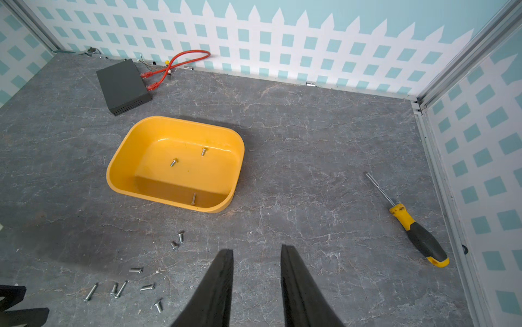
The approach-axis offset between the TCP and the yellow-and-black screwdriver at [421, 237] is 18 centimetres.
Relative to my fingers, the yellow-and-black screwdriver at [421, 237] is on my right.
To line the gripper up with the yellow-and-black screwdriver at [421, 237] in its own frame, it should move 30 centimetres to the right and 18 centimetres down.
